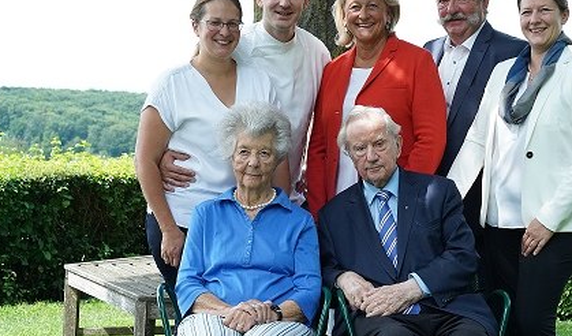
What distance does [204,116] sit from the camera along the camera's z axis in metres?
4.39

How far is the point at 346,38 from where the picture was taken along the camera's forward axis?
4.59 m

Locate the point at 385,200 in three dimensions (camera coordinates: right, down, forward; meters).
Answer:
(0.40, 0.13, 4.20)

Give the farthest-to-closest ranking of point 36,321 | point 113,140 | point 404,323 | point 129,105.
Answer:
point 129,105
point 113,140
point 36,321
point 404,323

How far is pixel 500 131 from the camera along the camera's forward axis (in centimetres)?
426

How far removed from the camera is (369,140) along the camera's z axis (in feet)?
13.5

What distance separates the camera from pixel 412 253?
161 inches

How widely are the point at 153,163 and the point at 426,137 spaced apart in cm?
113

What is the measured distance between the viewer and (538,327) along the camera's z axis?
13.5 ft

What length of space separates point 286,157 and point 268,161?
17 centimetres

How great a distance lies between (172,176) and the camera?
4410 millimetres

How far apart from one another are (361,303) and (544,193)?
835 millimetres

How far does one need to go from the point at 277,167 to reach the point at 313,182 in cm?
29

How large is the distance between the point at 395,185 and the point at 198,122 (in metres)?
0.86

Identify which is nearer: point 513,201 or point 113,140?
point 513,201

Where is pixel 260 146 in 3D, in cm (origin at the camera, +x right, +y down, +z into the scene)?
(-10, -8, 414)

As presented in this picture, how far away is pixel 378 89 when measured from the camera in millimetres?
4386

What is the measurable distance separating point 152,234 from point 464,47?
1.57m

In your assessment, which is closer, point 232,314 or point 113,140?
point 232,314

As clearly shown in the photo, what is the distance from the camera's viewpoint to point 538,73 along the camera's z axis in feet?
13.6

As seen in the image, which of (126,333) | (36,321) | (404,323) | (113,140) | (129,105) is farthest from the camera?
(129,105)

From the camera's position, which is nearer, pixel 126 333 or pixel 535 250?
pixel 535 250

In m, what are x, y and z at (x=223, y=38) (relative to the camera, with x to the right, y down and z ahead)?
(-0.25, -0.52, 4.34)
